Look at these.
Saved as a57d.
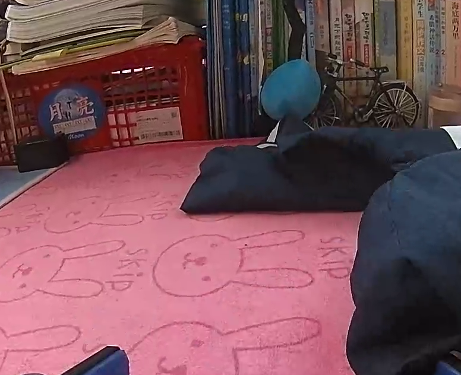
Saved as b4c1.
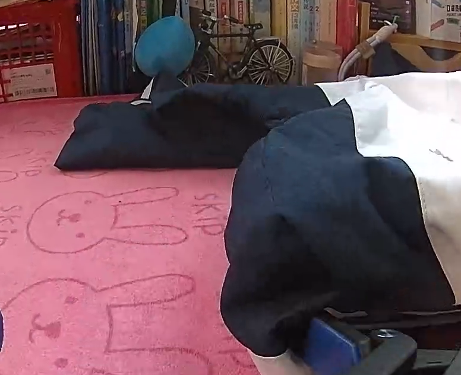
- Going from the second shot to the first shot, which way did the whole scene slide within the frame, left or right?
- Right
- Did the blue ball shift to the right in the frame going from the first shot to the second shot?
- No
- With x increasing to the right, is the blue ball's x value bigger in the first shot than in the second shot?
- Yes
